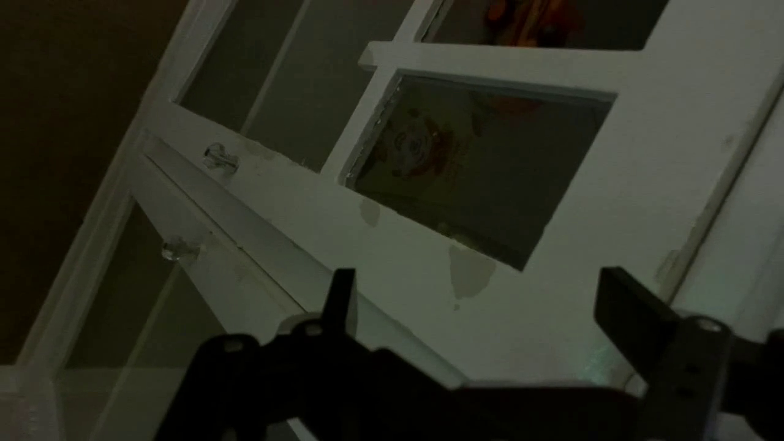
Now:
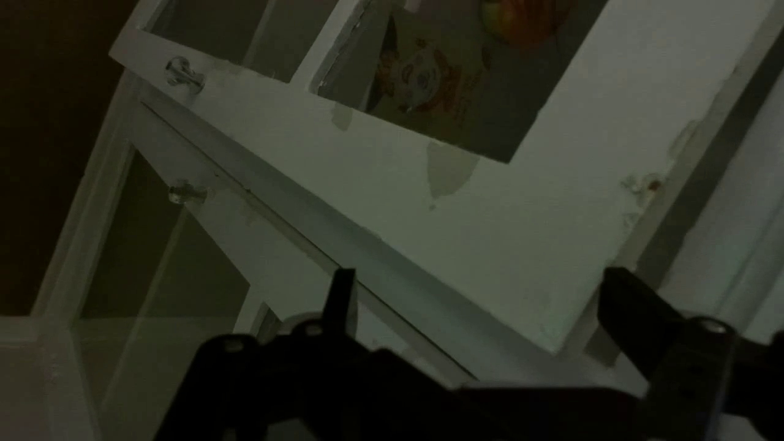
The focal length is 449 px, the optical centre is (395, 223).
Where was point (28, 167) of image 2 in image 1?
[29, 214]
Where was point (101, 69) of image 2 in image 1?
[110, 122]
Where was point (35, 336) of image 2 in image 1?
[18, 386]
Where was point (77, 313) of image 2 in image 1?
[62, 364]
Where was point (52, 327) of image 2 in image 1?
[35, 377]
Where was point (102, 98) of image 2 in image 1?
[108, 150]
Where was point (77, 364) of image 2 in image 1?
[57, 418]
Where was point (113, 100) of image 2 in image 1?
[118, 151]
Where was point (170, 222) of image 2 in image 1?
[163, 274]
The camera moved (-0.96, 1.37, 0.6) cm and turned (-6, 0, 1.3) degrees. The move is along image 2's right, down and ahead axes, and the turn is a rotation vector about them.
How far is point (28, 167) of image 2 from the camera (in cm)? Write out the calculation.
In image 1: (29, 214)
Lens distortion: small
Corrected for the turn = (29, 214) rotated by (6, 0, -1.3) degrees = (26, 175)
Parallax in y = 175 − 167 = 8 px, too small to triangulate
Estimated depth ≈ 82.0 cm
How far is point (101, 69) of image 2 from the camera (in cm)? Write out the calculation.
In image 1: (110, 122)
Lens distortion: small
Corrected for the turn = (110, 122) rotated by (6, 0, -1.3) degrees = (99, 78)
Parallax in y = 78 − 69 = 9 px, too small to triangulate
Estimated depth ≈ 82.3 cm
